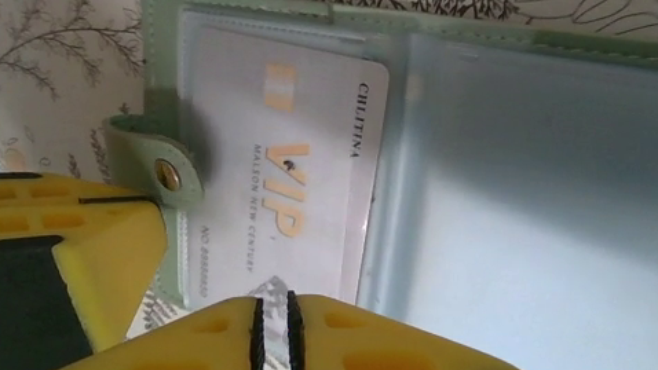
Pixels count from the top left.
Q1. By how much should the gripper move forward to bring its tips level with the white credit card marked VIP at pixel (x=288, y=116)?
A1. 2.0 inches

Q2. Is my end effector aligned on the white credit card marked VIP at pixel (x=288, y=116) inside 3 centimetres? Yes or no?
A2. Yes

